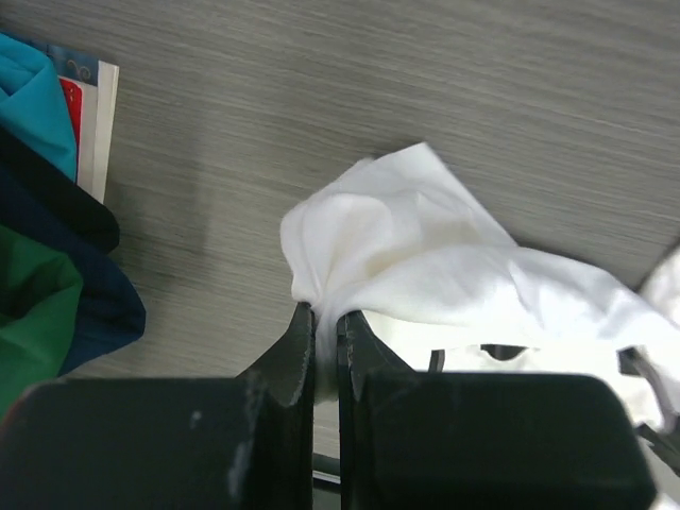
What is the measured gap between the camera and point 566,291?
288 mm

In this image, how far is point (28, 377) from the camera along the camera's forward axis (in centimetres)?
22.0

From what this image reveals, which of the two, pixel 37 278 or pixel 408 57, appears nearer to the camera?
pixel 37 278

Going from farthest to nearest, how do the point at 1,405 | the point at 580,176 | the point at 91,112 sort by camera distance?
1. the point at 580,176
2. the point at 91,112
3. the point at 1,405

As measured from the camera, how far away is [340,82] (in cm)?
28.9

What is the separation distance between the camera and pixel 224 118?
29.9 centimetres

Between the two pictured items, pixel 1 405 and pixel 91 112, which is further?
pixel 91 112

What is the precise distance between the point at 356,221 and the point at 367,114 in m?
0.149

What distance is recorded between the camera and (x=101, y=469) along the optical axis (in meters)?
0.030

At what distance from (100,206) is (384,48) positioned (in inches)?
8.67

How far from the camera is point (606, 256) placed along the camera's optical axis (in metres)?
0.313

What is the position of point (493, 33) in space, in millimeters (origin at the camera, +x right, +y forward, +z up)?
(101, 275, 149)

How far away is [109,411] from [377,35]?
298 mm

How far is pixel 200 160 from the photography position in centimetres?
30.9

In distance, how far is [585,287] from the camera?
11.75 inches

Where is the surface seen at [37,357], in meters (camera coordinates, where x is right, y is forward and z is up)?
(-0.161, 0.219, -0.053)

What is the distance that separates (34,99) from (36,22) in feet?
0.304
